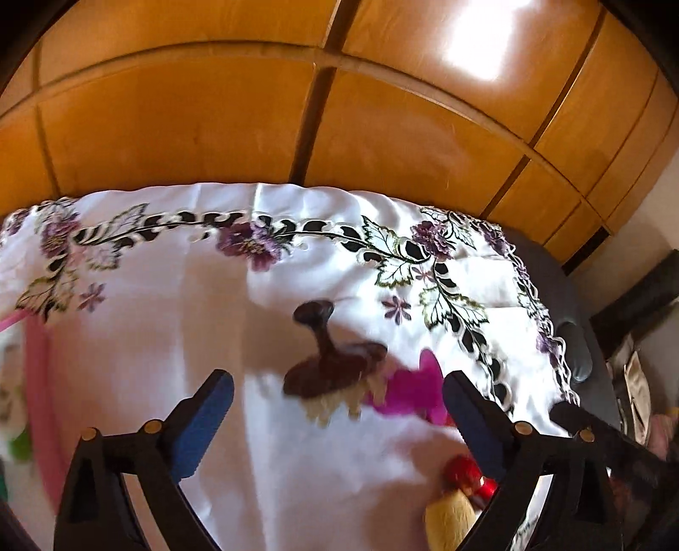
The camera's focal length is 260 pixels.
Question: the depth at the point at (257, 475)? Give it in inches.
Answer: That's 4.8 inches.

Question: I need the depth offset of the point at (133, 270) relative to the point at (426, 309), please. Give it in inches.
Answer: About -2.9 inches.

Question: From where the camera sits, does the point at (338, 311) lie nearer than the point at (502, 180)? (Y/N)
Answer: Y.

